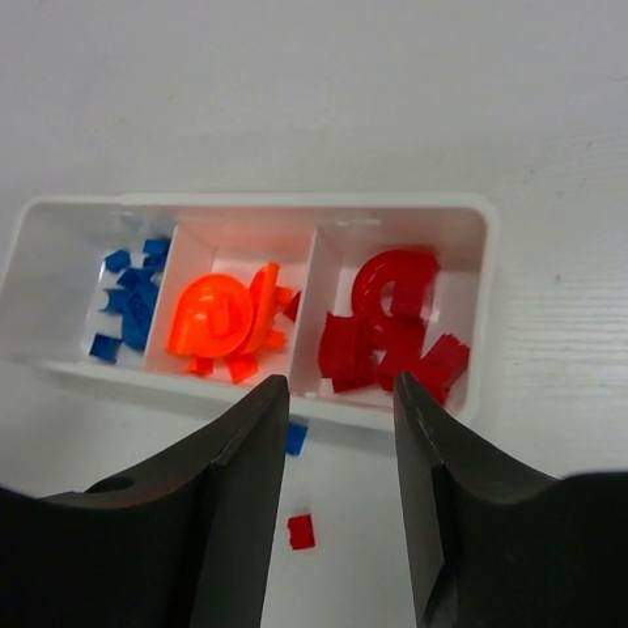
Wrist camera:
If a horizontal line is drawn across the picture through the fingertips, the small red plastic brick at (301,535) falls below it.
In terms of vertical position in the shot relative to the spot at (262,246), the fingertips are further down.
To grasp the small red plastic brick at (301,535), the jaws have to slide left.
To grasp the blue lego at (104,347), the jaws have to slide left.
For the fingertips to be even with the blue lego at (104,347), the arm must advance 12 cm.
